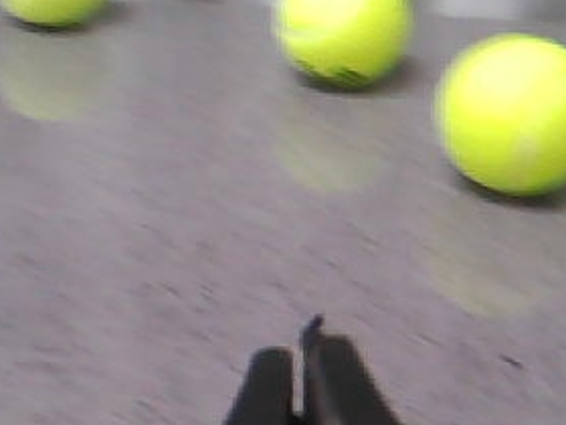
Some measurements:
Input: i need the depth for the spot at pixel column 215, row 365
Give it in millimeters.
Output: 319 millimeters
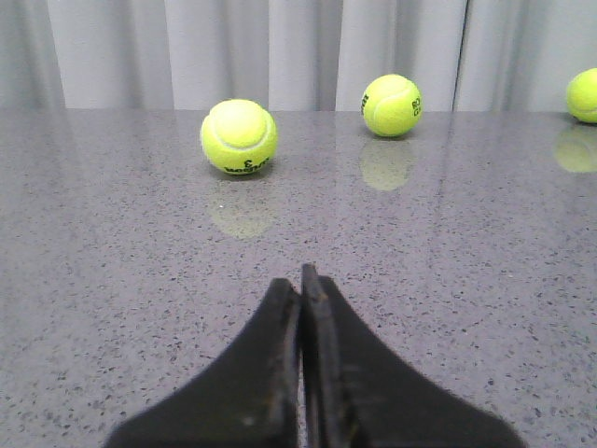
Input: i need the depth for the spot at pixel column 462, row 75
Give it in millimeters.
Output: 624 millimeters
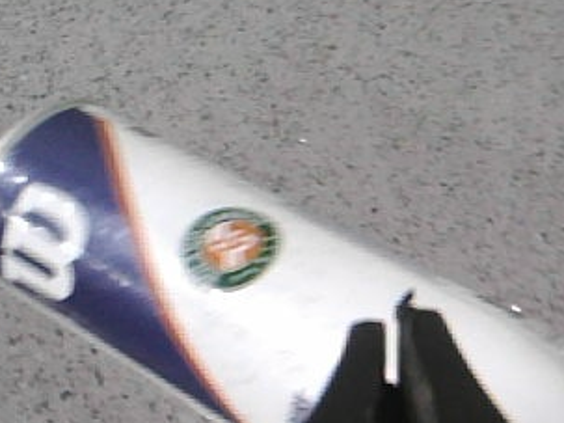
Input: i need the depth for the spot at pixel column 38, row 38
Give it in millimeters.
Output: 447 millimeters
